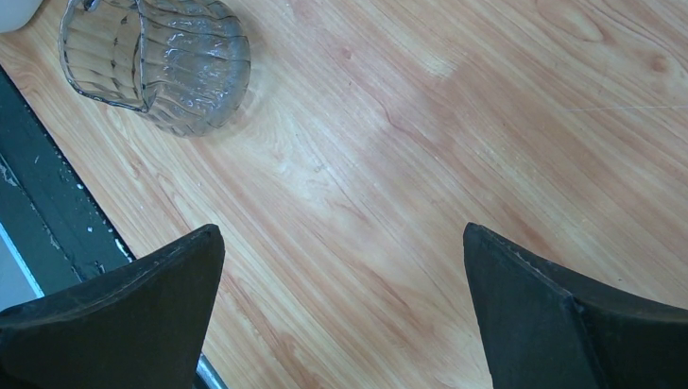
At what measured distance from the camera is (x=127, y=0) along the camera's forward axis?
0.904 ft

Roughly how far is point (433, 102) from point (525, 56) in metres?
0.060

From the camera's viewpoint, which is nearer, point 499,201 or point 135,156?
point 499,201

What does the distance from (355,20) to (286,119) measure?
0.086 meters

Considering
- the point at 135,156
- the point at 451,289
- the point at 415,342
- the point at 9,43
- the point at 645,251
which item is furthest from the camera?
the point at 9,43

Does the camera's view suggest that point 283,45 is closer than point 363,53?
No

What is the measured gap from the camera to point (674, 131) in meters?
0.214

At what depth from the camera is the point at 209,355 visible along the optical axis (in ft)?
0.309

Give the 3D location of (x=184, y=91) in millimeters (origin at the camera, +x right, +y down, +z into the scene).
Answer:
(-108, -70, 273)

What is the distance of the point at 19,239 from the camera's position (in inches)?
16.84

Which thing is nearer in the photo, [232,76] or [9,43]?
[232,76]

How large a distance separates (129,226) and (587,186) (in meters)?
0.366

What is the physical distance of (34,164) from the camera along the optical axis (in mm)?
420

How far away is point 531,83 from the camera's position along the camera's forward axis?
23.9cm

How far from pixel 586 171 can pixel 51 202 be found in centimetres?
47.3

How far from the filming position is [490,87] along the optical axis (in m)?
0.248

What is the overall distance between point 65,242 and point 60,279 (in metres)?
0.037

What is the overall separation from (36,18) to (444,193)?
453 millimetres

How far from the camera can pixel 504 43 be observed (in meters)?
0.244

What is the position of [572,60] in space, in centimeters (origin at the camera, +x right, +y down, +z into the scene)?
(13.1, -7.7, 23.1)

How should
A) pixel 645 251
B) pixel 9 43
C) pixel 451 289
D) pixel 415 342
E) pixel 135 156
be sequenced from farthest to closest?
pixel 9 43, pixel 135 156, pixel 415 342, pixel 645 251, pixel 451 289

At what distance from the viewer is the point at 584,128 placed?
23.0cm

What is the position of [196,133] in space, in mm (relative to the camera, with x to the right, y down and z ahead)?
(-116, -48, 317)
